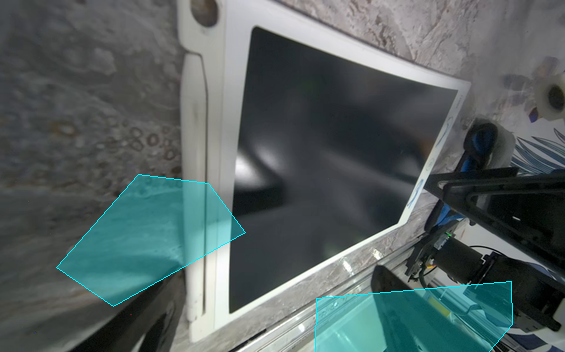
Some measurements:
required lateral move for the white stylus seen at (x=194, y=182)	left
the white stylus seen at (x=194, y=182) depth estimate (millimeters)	80
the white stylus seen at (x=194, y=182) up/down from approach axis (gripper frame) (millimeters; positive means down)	-47
